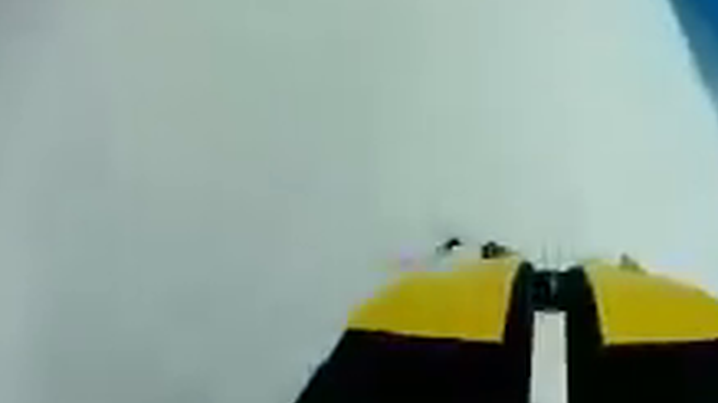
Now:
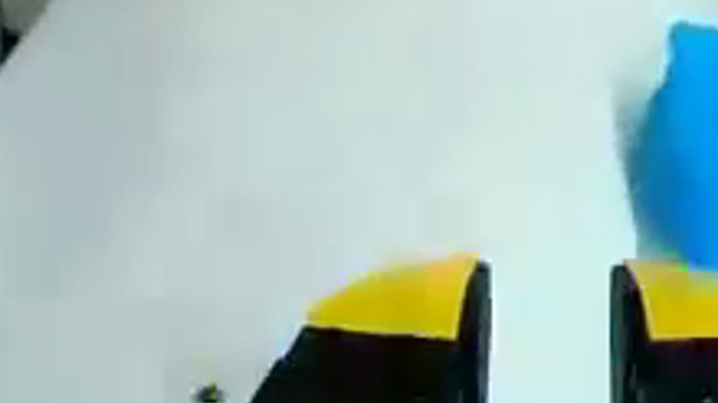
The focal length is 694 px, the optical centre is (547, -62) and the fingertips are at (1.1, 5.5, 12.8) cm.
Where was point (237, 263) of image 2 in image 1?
[227, 181]
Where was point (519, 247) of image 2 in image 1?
[543, 97]
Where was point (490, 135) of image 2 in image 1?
out of view
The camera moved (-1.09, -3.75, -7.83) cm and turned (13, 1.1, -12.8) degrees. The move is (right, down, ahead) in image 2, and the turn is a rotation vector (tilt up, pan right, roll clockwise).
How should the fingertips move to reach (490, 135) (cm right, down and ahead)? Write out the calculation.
Same point in image 1: out of view, so can't triangulate
Depth by eye ≈ 31.5 cm
Right of the camera ≈ -2.7 cm
Down from the camera ≈ 9.3 cm
From the fingertips = (right, down, depth) − fingertips = (-2.7, 9.3, 31.5) − (1.1, 5.5, 12.8) = (-3.8, 3.8, 18.7) cm
Between the fingers? no
